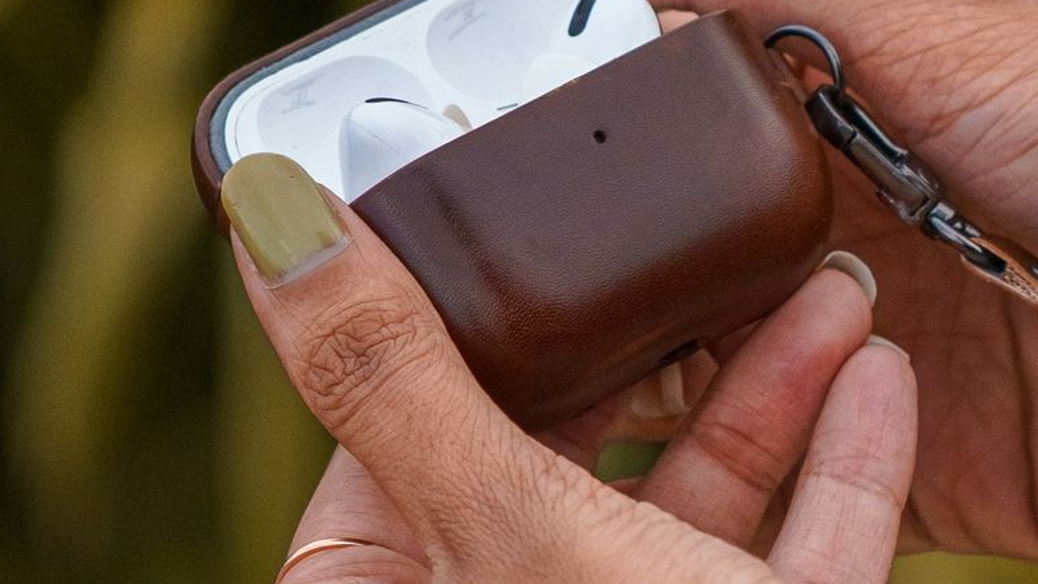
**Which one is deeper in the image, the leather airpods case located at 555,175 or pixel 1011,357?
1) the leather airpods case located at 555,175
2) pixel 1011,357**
2

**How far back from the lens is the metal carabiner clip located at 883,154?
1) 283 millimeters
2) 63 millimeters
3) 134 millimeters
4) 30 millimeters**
1

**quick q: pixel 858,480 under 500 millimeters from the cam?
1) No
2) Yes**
2

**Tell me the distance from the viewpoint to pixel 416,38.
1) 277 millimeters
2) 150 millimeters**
1

